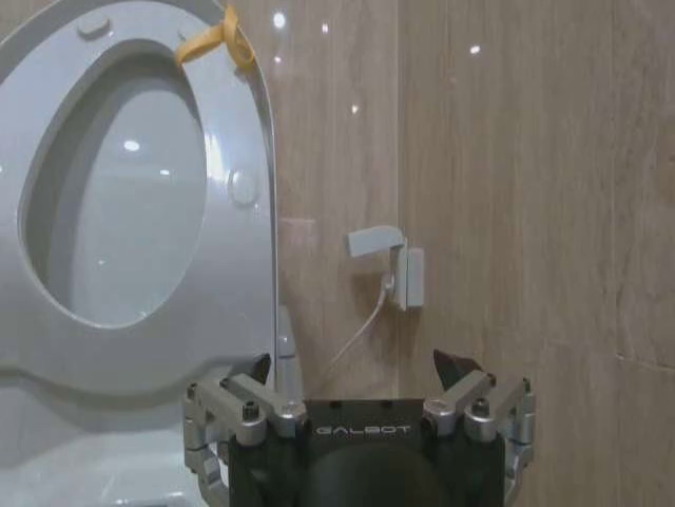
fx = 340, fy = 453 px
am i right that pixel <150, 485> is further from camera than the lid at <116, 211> No
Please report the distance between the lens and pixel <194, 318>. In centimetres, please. Approximately 40.7 cm
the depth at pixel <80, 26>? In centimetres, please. Approximately 48.9 cm
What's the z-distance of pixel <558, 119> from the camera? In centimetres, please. Approximately 36.5 cm
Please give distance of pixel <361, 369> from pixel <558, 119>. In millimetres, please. Approximately 587 mm
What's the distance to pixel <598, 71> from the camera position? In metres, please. Approximately 0.319 m
